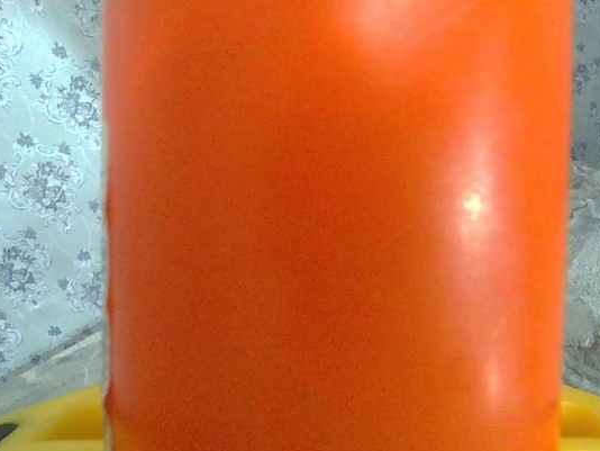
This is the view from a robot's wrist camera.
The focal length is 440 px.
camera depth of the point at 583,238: 47.1 cm.
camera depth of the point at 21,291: 45.1 cm.
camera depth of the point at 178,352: 4.9 cm.
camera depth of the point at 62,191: 44.6 cm.
